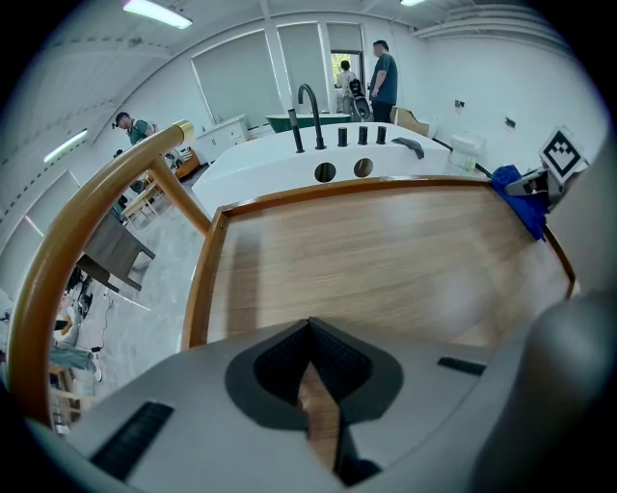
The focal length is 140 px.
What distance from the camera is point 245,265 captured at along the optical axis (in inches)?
5.74

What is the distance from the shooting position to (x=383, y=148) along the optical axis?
0.586m

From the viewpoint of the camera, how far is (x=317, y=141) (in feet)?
1.895

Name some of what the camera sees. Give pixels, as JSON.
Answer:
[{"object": "cloth", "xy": [526, 215]}]

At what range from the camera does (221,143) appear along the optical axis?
2302 mm

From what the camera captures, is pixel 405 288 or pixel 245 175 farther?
pixel 245 175

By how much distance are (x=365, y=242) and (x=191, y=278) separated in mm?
1332

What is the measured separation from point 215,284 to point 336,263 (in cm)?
12.9

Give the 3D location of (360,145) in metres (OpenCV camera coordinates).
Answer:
(0.246, -0.485, 0.588)

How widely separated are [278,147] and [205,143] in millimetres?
2851

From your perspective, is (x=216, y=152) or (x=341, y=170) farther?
(x=216, y=152)

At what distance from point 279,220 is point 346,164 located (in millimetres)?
650

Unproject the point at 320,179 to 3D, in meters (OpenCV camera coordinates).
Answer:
(0.064, -0.351, 0.705)

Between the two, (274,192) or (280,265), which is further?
(274,192)

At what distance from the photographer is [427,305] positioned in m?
0.110

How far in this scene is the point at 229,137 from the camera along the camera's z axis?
2251 mm

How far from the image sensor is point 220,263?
0.491ft

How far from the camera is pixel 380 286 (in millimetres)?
124
